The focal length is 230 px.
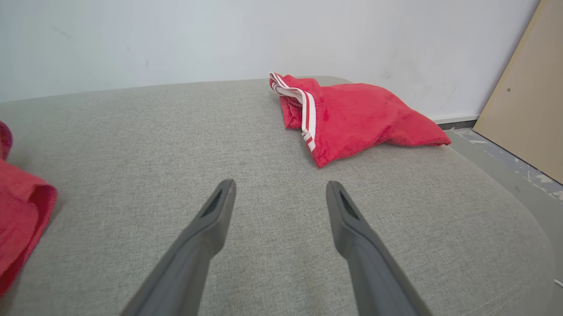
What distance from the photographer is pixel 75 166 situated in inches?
8.85

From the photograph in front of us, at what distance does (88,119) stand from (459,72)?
113.7 cm

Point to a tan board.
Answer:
(542, 79)

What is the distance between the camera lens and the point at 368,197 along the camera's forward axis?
0.222 metres

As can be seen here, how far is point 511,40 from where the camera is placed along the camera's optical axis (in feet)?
2.743

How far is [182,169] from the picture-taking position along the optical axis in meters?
0.227

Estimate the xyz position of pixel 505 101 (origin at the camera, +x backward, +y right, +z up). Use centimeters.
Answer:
(-102.2, 103.8, 26.0)

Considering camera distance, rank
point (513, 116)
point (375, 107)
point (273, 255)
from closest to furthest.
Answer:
point (273, 255) < point (375, 107) < point (513, 116)

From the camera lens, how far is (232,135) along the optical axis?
0.274 meters

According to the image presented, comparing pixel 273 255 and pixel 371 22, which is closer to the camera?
pixel 273 255

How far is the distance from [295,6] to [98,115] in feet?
1.701

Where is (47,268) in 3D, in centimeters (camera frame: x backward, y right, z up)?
(-15.6, -16.3, -7.7)

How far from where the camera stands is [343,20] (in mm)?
636

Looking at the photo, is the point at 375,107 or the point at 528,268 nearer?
the point at 528,268

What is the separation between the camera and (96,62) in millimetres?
545

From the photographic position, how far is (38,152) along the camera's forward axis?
24.1 centimetres

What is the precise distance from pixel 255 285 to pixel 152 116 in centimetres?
25.0

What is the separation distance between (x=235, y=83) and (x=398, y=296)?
1.374 feet
